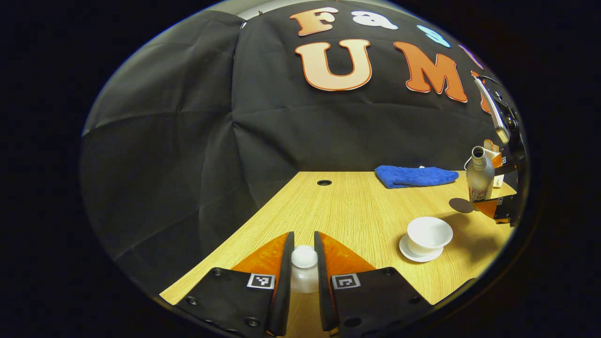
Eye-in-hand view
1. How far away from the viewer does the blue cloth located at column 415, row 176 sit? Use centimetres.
45.1 cm from the camera.
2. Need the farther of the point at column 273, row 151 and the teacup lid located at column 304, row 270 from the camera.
The point at column 273, row 151 is more distant.
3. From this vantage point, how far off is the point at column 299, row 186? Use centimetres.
57.2 cm or so.
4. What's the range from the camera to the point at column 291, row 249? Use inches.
Maybe 4.4 in.
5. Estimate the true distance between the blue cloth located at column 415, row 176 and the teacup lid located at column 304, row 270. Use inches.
Roughly 22.2 in.
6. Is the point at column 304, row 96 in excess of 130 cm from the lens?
no
